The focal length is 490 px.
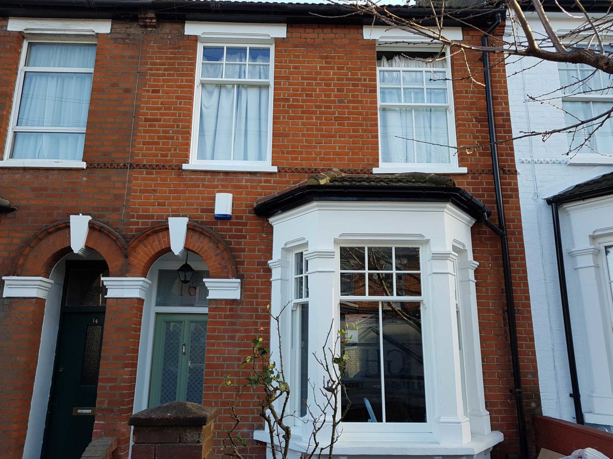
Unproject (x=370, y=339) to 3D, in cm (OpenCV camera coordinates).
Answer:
(71, 122, 539)

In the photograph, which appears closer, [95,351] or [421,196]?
[421,196]

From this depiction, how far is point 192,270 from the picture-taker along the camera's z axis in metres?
6.89

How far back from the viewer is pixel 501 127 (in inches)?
263

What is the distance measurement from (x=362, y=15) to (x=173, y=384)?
18.7 feet

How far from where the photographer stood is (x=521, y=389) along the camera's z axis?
5734 millimetres

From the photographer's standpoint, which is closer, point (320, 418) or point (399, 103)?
point (320, 418)

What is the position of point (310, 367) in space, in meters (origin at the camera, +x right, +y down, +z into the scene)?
(0.04, 1.49, 5.21)

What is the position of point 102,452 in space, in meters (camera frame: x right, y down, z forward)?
(-2.18, 2.39, 5.20)

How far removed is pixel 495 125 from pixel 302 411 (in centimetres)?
454

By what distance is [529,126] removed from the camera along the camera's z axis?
21.9 ft

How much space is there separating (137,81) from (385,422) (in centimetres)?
544

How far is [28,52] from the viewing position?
278 inches

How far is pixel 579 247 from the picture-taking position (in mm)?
6020

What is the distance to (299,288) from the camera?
5.80 m

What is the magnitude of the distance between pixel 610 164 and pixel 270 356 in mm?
5180

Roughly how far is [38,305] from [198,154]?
9.16ft

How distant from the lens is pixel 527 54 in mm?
3711

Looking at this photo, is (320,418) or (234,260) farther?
(234,260)

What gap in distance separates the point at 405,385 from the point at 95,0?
643 centimetres

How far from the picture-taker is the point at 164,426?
3.24 metres
